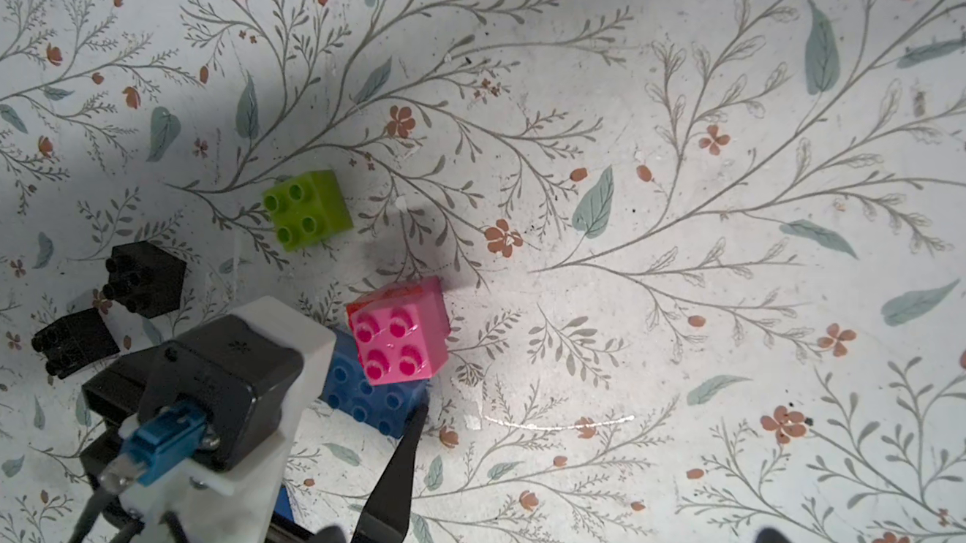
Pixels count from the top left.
Input: If the black brick at column 141, row 278 were mistakenly moved to exactly where the lime green brick at column 306, row 209 is, would it shift to the right or left?
Output: Right
Input: Asked to hand over the left-hand one of the two as seen in the picture, which would you give, the black brick at column 141, row 278 or the lime green brick at column 306, row 209?
Output: The black brick
